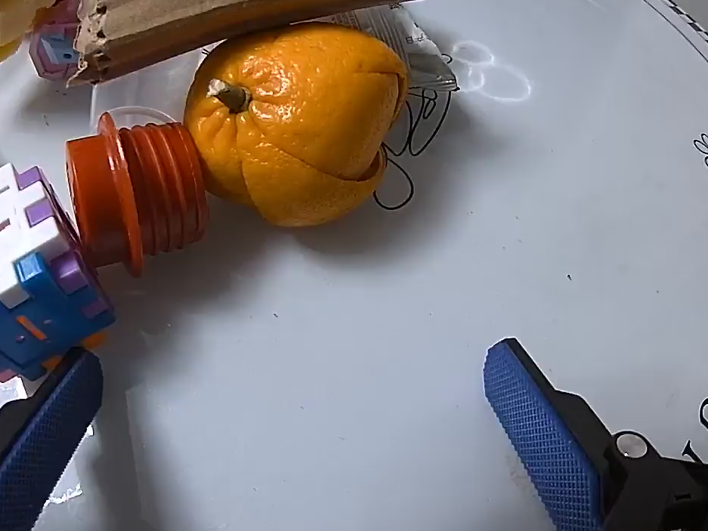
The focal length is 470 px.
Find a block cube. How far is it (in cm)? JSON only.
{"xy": [7, 281], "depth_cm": 8.2}
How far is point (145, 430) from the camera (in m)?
0.100
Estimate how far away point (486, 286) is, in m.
0.121
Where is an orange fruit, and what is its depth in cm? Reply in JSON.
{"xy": [292, 110], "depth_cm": 10.1}
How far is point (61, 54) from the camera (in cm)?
16.2
